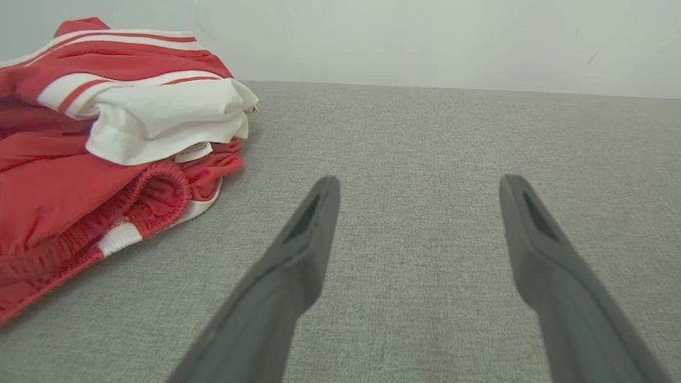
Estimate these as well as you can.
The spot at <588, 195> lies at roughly 26 cm from the camera.
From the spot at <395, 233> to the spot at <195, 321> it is 12 cm.
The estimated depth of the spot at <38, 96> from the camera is 23 cm.
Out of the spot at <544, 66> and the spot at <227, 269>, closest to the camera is the spot at <227, 269>.
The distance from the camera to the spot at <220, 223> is 27 cm.
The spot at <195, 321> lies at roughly 22 cm from the camera.
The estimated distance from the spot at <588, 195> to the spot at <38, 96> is 34 cm.
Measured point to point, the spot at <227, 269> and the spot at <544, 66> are 55 cm apart.
